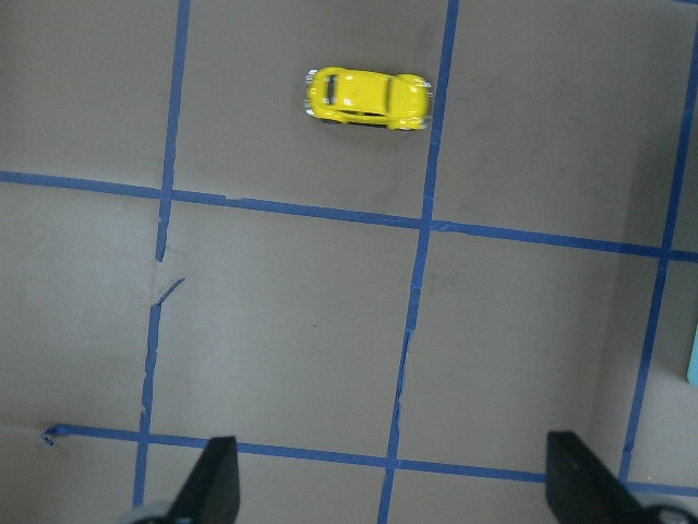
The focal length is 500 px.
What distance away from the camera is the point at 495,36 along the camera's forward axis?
0.470 metres

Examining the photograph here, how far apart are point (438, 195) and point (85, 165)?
0.333m

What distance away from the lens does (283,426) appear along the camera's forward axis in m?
0.500

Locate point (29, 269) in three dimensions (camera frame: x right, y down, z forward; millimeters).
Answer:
(-309, 10, 476)

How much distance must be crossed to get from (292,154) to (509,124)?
0.208 metres

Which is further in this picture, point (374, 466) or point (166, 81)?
point (374, 466)

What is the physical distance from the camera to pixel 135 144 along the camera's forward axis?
469 mm

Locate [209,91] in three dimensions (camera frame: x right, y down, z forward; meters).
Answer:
(-0.135, -0.155, 0.466)

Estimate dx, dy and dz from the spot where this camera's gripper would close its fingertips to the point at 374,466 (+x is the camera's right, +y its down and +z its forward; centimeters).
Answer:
(0.8, 14.9, 34.7)

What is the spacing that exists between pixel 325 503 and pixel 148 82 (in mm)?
442

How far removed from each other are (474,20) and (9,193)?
18.26 inches

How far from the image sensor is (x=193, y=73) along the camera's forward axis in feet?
1.523

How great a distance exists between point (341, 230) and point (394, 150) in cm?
9.1

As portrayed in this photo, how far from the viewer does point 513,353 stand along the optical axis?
50.0 cm

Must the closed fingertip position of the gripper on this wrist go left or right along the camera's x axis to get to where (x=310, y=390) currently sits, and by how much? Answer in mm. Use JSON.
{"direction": "left", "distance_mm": 55}

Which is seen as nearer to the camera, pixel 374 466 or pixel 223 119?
pixel 223 119

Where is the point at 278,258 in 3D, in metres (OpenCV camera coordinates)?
(-0.074, 0.000, 0.483)

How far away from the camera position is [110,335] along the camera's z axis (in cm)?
48.5

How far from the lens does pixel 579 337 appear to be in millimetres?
501

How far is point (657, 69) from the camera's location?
477 millimetres

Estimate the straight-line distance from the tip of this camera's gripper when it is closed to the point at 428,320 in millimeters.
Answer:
340

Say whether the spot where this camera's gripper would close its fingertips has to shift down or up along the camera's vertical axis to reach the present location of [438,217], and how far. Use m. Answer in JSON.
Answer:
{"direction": "up", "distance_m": 0.099}

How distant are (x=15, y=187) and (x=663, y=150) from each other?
616 mm

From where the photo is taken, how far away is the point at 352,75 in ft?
1.462
